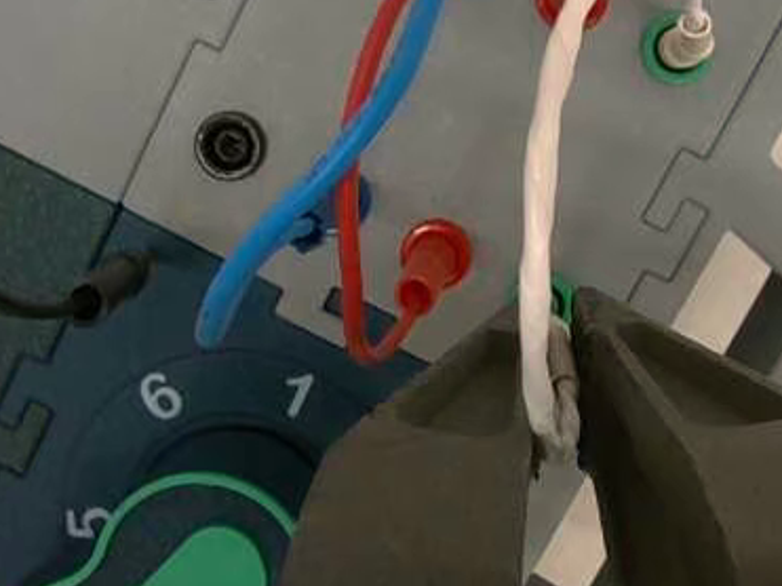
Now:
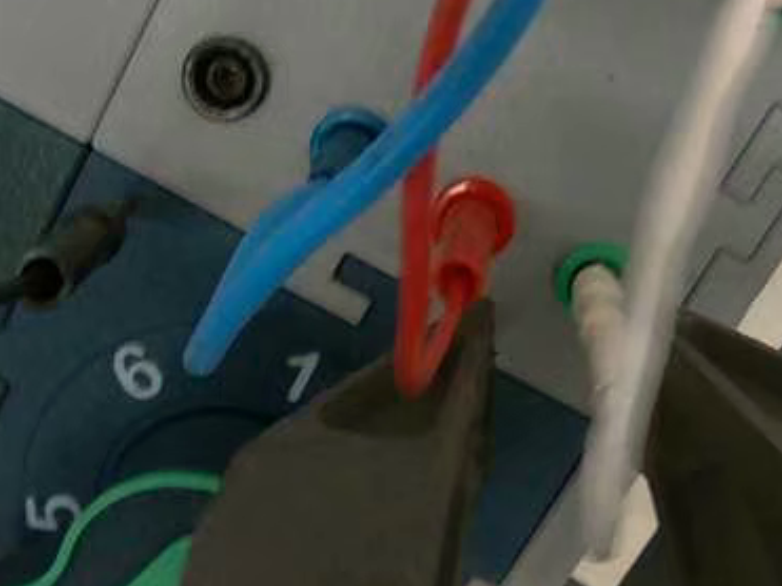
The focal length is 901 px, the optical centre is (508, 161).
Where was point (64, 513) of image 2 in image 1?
[99, 521]
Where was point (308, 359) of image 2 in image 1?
[304, 379]
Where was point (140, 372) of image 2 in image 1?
[163, 395]
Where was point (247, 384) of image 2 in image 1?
[255, 404]
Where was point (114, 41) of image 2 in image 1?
[140, 119]
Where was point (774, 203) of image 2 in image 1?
[687, 230]
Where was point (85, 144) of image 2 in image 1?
[117, 203]
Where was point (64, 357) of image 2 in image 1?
[99, 385]
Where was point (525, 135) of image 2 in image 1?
[477, 183]
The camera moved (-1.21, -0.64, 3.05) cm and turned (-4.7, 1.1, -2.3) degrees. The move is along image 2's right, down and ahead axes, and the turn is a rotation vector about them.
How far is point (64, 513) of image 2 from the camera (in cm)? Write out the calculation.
In image 1: (99, 521)
Lens distortion: small
Without the rotation = (99, 521) rotated by (4.7, -1.1, 2.3) degrees = (77, 424)
Shift in y = 424 - 513 = -89 px
Pixels from centre = 424 - 161 = 263 px
Depth = (focal length * move down - pixels from centre * move ahead) / shift = (901 * (-0.64) - 263 * 3.05) / (-89) = (-576.64 - 802.15) / (-89) = -1378.79 / (-89) = 15.5 cm
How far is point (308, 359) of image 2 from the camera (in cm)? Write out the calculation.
In image 1: (304, 379)
Lens distortion: small
Without the rotation = (304, 379) rotated by (4.7, -1.1, 2.3) degrees = (282, 294)
Shift in y = 294 - 359 = -65 px
Pixels from centre = 294 - 161 = 133 px
Depth = (focal length * move down - pixels from centre * move ahead) / shift = (901 * (-0.64) - 133 * 3.05) / (-65) = (-576.64 - 405.65) / (-65) = -982.29 / (-65) = 15.1 cm
